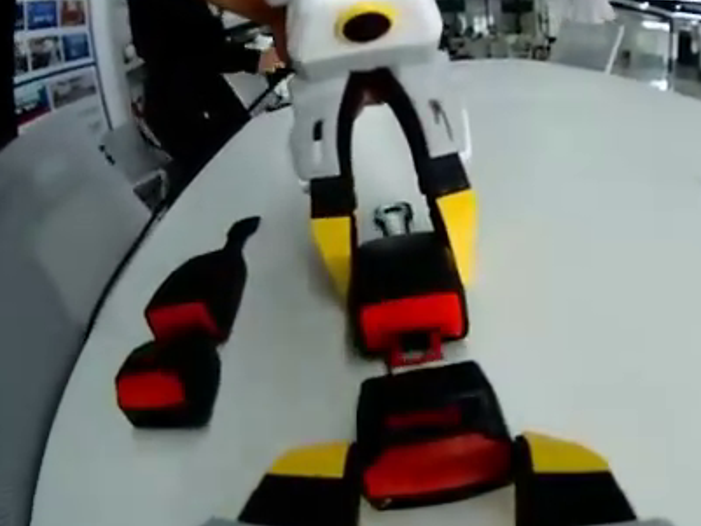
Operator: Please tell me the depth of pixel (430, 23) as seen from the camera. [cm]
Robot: about 14.1 cm
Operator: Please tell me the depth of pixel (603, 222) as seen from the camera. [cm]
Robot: about 21.7 cm
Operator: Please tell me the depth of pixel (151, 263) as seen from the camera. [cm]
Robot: about 31.7 cm
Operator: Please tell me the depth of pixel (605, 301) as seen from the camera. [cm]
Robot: about 16.0 cm
